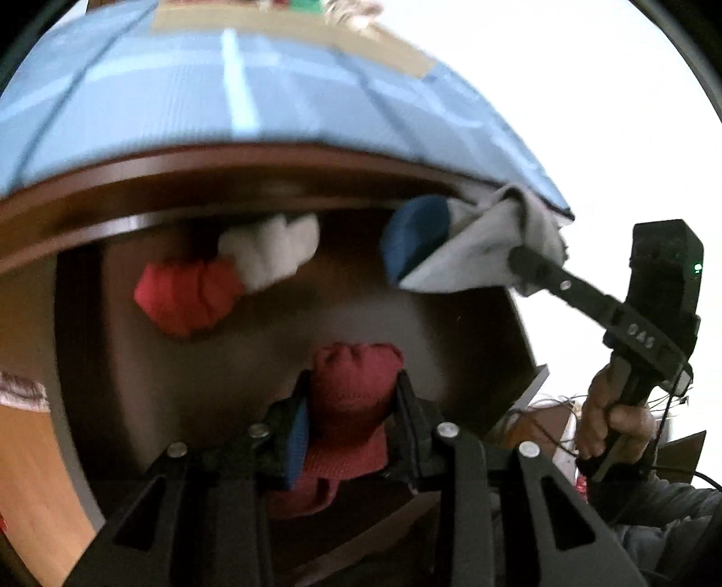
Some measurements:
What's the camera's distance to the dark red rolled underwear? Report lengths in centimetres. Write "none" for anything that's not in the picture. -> 9.9 cm
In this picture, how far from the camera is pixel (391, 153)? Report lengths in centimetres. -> 13.6 cm
